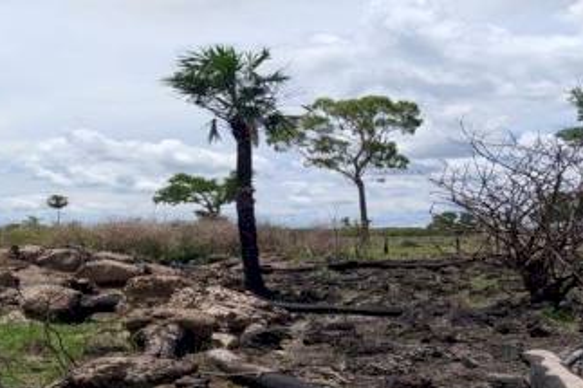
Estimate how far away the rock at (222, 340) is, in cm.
1064.1
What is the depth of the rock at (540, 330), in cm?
1164.8
